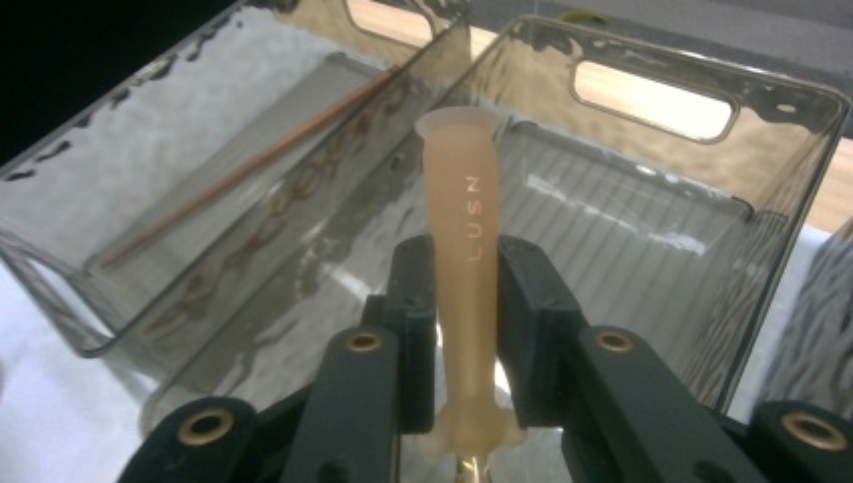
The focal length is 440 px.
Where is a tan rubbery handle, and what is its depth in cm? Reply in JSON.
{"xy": [475, 427], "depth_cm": 8.2}
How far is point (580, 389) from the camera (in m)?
0.07
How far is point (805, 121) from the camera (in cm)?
19.3
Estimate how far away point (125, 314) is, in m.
0.26
